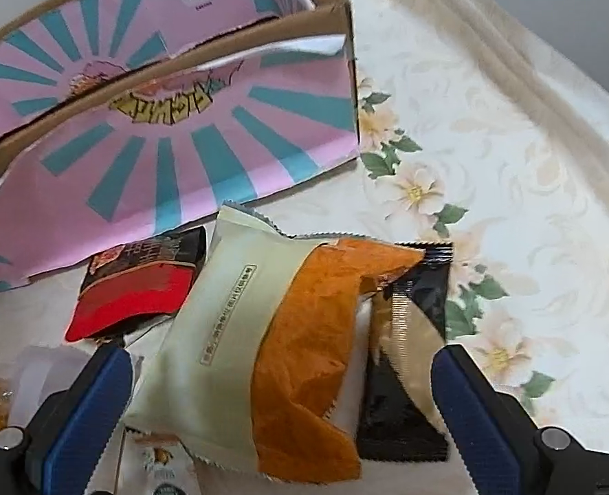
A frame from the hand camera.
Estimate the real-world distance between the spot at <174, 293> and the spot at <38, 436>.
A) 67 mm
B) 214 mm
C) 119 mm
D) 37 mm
C
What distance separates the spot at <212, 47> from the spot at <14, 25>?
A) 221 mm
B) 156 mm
A
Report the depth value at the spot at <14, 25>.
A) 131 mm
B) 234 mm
B
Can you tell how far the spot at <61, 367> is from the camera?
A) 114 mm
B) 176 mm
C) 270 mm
B
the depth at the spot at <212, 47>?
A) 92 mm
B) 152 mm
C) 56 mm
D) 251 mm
B
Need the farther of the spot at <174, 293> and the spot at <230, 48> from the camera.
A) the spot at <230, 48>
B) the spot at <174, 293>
B
